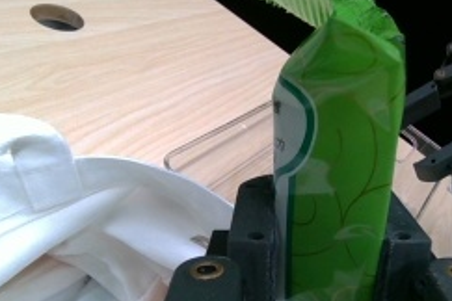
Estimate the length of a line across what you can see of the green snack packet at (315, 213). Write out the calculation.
True span ≈ 2.2 cm
Endpoints: (276, 213), (385, 213)
Span in pixels = 385 − 276 = 109 px
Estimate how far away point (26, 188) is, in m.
0.185
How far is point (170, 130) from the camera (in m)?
0.379
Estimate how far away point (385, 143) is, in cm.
7.4
